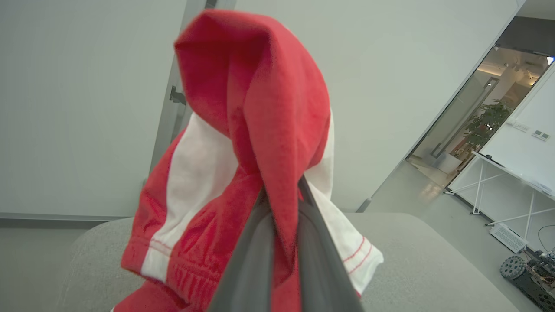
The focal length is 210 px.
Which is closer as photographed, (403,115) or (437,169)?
(403,115)

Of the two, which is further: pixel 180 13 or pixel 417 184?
pixel 417 184

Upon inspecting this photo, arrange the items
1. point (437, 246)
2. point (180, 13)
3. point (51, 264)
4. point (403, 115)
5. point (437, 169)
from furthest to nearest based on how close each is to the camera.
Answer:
point (437, 169)
point (403, 115)
point (437, 246)
point (51, 264)
point (180, 13)

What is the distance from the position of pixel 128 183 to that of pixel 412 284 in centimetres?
74.5

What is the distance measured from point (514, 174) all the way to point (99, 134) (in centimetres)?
377.2

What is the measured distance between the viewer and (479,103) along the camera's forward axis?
11.316ft

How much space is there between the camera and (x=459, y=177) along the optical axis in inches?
121.09

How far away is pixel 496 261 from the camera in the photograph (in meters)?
1.884

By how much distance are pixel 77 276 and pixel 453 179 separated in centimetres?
412.6

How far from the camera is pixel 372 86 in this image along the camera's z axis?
697 millimetres

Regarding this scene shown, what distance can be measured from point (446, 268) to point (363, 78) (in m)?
0.596

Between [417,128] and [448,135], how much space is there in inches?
148.05

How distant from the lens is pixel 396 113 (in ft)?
2.673

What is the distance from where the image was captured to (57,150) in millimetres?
467

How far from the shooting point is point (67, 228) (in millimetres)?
563

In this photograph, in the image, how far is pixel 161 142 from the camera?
555 millimetres

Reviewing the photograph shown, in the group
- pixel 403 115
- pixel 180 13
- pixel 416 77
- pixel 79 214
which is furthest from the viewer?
pixel 403 115

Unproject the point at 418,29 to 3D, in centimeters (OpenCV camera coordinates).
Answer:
(42.8, -38.1, 62.3)

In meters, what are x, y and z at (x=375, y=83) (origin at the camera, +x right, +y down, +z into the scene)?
(0.326, -0.236, 0.696)

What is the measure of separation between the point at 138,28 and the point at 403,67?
75.1 centimetres

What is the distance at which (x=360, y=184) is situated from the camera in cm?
101.2

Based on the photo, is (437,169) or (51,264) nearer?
(51,264)

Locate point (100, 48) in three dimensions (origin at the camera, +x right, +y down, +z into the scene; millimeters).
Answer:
(-343, -209, 400)
